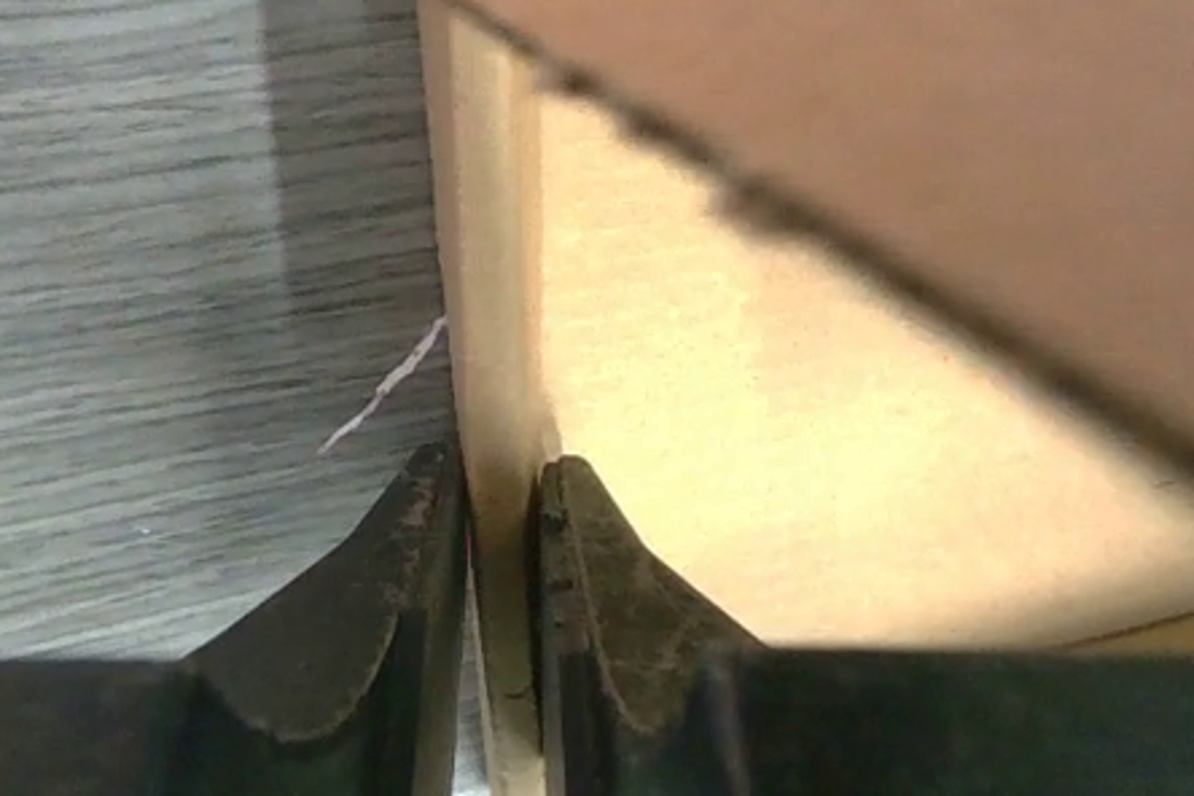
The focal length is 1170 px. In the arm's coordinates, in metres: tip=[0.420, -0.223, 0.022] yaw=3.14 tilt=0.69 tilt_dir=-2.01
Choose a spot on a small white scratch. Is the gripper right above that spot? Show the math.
Small white scratch: pixel (439, 324)
Going straight down, the gripper lands at: (487, 448)
Gap right in the picture ≈ -0.006 m
Gap up in the picture ≈ 0.017 m
Picture right, in the arm's axes = (cos(yaw), sin(yaw)) = (cos(3.14), sin(3.14)) = (-1.000, 0.002)
Picture up, in the arm's axes = (-sin(yaw), cos(yaw)) = (-0.002, -1.000)
Move = gap right × picture right + gap up × picture up = -0.006 × (-1.000, 0.002) + 0.017 × (-0.002, -1.000) = (0.006, -0.017) m
Target = tip + move = (0.420, -0.223) + (0.006, -0.017) = (0.426, -0.240) m
Length of the move = √(0.006² + (-0.017)²) = 0.018 m
Lined up (within 0.02 m)? 0.018 < 0.02, so yes
